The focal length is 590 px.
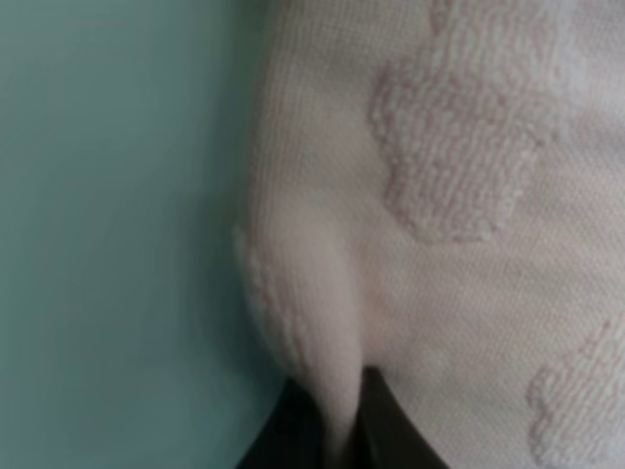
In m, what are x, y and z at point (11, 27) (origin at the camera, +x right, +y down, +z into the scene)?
(-0.049, -0.034, 0.097)

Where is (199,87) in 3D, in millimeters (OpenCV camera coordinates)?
(-20, -26, 102)

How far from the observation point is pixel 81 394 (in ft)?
0.39

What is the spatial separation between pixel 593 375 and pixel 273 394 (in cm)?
6.2

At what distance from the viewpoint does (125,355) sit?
0.386 feet

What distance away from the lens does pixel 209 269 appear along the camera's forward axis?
0.370 feet

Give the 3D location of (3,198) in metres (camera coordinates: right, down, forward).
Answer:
(-0.054, -0.007, 0.104)

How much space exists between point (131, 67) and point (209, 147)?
1.8cm

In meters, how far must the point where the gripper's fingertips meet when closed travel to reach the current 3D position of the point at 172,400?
0.03

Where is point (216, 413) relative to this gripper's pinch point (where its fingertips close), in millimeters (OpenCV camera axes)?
(-20, 2, -14)

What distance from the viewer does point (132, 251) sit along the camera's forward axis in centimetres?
11.1

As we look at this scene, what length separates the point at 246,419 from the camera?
12.3cm

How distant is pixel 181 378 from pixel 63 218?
0.126 ft

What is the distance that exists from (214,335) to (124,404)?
2.4 centimetres

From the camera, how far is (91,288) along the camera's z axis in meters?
0.11

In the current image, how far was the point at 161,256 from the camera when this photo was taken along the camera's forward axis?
0.11 m

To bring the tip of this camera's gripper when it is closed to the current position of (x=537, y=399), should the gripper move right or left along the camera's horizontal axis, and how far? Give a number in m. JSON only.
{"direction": "right", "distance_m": 0.039}

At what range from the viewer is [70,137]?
0.10m

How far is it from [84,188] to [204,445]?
49 mm

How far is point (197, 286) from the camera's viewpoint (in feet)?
0.37

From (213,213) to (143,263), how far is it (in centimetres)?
1.6
